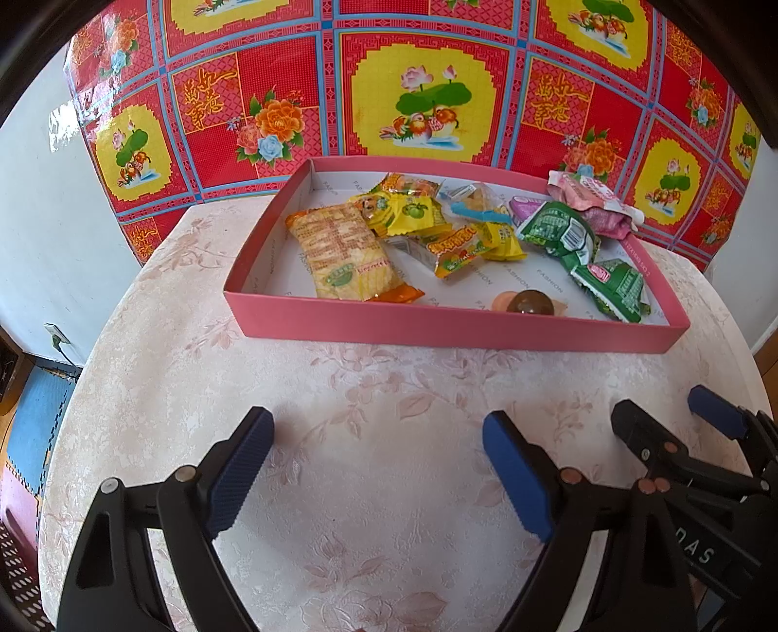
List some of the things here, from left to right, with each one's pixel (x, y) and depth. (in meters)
pink box lid: [261, 315], 0.127 m
rice cracker packet: [345, 260], 0.142 m
yellow candy packet: [375, 207], 0.181 m
yellow candy packet: [411, 214], 0.146 m
yellow candy packet: [508, 248], 0.170 m
brown round candy: [527, 301], 0.139 m
green snack packet: [555, 227], 0.160 m
pink snack packet: [606, 215], 0.164 m
green snack packet: [616, 287], 0.137 m

